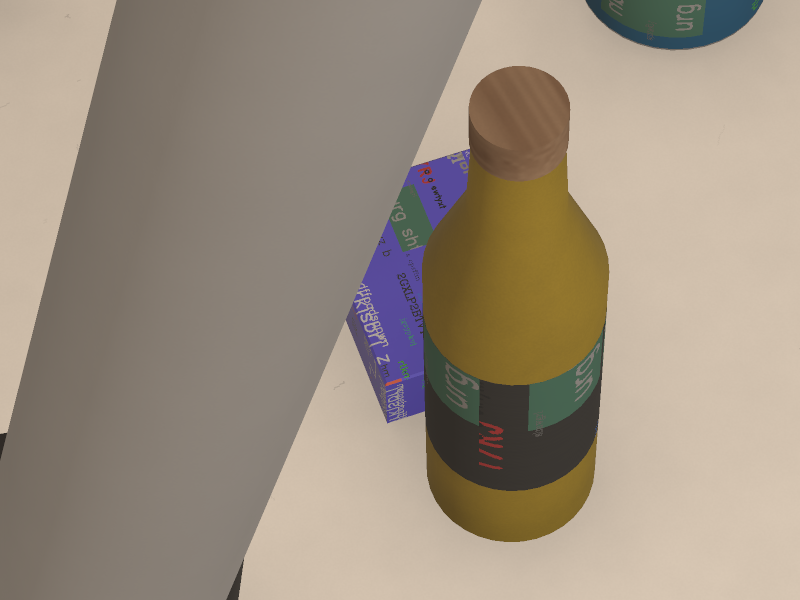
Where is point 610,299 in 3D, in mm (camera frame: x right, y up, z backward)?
(77, 0, -1202)

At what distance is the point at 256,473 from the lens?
33.02 inches

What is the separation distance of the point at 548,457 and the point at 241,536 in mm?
235

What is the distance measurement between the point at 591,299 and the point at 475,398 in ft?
0.189

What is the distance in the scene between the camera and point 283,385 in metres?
0.793

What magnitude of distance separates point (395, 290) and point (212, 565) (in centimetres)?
29.9

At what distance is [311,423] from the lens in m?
1.178

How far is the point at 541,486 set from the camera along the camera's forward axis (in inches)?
44.05

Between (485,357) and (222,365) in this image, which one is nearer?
(222,365)

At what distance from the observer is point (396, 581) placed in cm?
114.6

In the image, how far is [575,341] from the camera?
1.042 metres

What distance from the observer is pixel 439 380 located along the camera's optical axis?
1078 millimetres

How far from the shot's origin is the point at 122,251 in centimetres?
74.4

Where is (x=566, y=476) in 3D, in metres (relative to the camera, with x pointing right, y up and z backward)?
(0.057, -0.060, -1.123)

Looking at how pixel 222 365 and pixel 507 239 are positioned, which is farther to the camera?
pixel 507 239

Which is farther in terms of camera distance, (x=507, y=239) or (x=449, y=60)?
(x=507, y=239)

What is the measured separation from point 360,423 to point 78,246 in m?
0.421

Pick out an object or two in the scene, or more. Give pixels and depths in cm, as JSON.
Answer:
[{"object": "bottle", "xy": [514, 322], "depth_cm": 102.6}]
